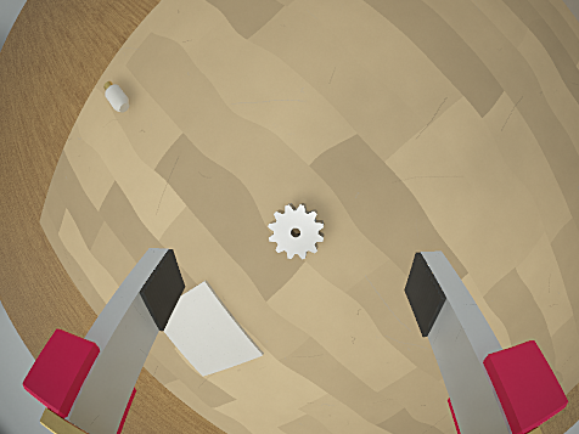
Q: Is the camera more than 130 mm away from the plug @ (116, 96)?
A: yes
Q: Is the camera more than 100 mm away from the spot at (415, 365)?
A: yes
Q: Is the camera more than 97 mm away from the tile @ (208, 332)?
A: yes
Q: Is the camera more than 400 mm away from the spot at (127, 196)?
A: no
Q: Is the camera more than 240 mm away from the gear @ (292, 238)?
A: no
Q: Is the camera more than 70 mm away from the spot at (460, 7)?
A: yes
